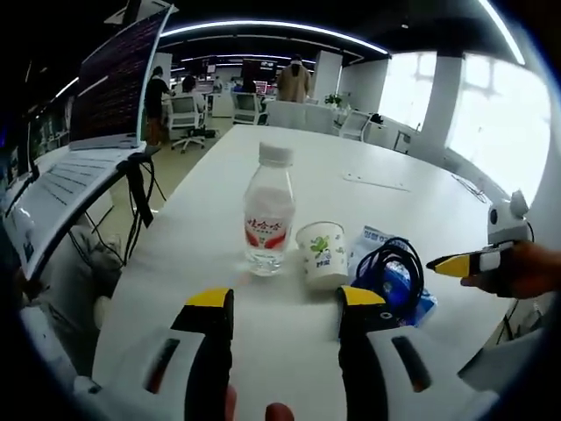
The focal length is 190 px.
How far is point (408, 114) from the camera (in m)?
2.797
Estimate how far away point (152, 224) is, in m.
0.277
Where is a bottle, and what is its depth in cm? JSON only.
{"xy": [269, 199], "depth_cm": 16.9}
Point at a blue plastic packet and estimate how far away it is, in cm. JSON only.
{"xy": [396, 280], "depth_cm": 21.3}
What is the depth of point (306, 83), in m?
2.225
